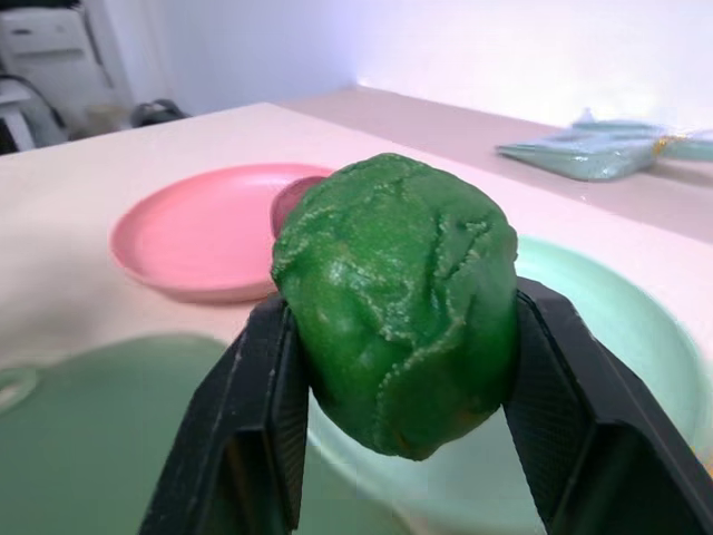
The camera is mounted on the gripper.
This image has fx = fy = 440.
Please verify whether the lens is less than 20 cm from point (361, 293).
yes
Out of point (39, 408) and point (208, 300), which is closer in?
point (39, 408)
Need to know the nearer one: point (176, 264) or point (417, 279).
point (417, 279)
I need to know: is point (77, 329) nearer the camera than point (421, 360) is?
no
